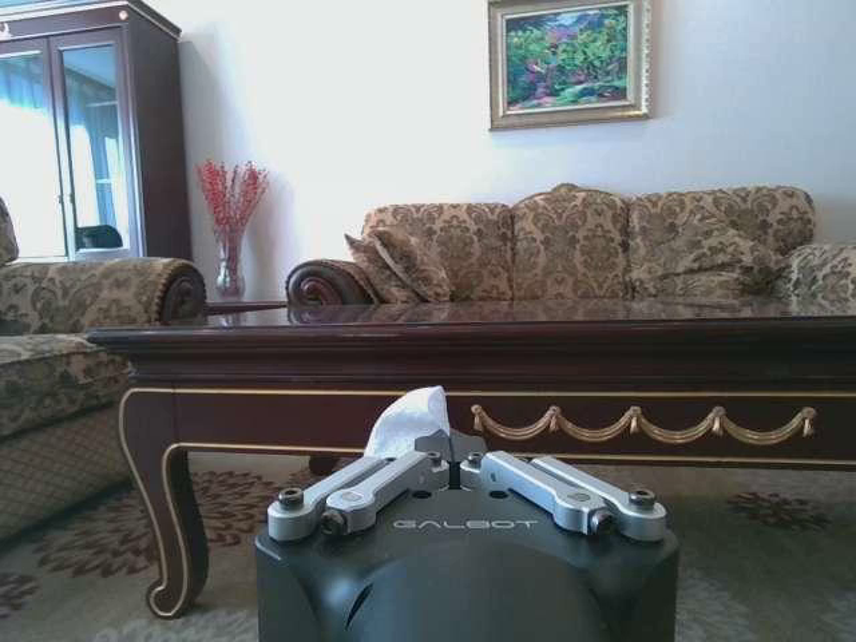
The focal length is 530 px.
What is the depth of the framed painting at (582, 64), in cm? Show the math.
Actual span ≈ 78.8 cm
Edge pixels: (490, 64), (649, 64)
Apparent span = 649 - 490 = 159 px
Depth = focal length * actual span / apparent span = 530 * 78.8 / 159 = 262.7 cm
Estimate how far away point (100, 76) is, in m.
2.738
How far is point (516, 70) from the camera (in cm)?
270.6
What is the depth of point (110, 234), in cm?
285.8
